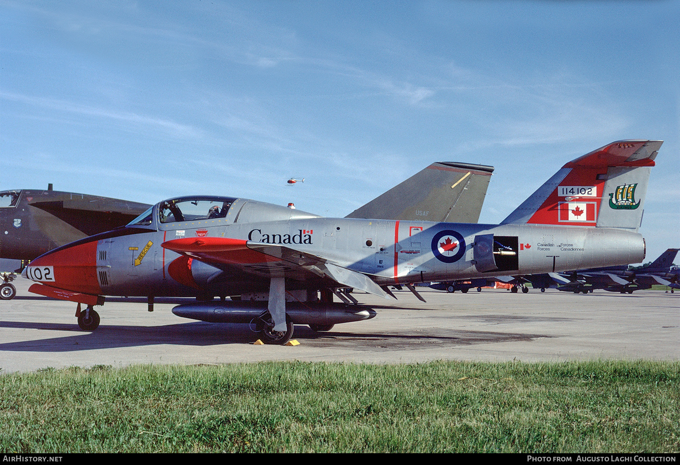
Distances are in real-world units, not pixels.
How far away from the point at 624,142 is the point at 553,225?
202 cm

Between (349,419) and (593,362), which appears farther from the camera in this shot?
(593,362)

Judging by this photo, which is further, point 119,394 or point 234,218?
point 234,218

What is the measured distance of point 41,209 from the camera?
19781 millimetres

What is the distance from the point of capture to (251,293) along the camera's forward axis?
10.9 meters

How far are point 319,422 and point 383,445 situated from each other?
744mm

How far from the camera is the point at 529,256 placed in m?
10.1

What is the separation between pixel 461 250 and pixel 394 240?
4.57ft

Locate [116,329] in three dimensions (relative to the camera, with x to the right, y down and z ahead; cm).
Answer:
(-533, 232, 1210)

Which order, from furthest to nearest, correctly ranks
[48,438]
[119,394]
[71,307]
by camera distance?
[71,307], [119,394], [48,438]

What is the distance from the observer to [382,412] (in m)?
4.38

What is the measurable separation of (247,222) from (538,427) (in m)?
7.81

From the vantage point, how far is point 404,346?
9.66 metres

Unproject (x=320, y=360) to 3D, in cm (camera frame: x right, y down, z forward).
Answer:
(-30, 197, 780)

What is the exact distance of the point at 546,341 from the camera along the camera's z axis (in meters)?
10.6

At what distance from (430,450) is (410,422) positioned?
2.00ft

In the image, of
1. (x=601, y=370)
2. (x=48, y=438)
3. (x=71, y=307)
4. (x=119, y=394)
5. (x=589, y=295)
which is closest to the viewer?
(x=48, y=438)

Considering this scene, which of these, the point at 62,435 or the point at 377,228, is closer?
the point at 62,435

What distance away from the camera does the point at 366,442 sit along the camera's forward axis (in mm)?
3607

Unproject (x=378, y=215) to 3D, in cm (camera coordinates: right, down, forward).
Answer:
(105, -46, 1398)

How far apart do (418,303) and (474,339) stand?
47.1 feet

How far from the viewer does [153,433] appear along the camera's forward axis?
12.4 feet

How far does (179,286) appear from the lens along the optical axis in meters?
10.9
